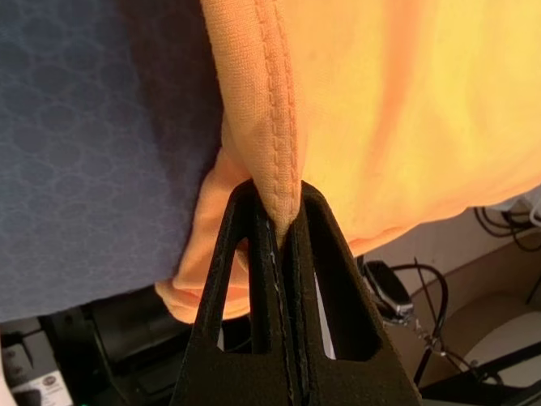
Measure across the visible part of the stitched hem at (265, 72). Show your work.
Actual span: about 1.4 cm
Opposite edges: (218, 81), (292, 67)
Apparent span = sqrt((292 - 218)^2 + (81 - 67)^2) = 75 px
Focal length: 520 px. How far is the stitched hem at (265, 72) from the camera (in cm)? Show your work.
Distance from the camera = focal length * actual span / apparent span = 520 * 1.4 / 75 = 9.7 cm
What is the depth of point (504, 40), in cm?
14.3
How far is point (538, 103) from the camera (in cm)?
16.6
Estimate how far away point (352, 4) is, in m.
0.114
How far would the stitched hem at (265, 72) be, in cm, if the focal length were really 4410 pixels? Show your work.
Distance from the camera = focal length * actual span / apparent span = 4410 * 1.4 / 75 = 82.3 cm
